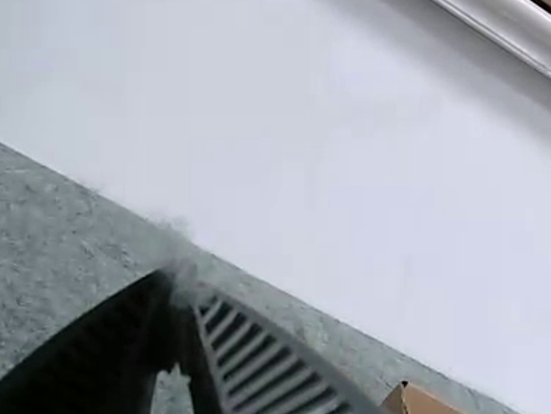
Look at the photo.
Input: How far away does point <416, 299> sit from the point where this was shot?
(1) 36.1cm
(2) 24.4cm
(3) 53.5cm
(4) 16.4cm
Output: (3)
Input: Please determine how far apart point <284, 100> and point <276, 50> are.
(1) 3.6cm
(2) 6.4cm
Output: (1)
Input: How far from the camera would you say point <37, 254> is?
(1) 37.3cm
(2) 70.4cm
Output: (1)
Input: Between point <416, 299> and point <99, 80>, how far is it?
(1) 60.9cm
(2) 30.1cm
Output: (2)
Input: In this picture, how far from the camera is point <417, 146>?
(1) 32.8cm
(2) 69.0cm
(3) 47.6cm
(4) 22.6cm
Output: (3)
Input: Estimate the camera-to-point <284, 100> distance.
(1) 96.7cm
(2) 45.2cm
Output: (2)
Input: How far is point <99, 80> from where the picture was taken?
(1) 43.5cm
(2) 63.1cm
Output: (1)
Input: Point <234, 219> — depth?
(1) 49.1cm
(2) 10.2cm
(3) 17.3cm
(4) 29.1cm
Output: (1)
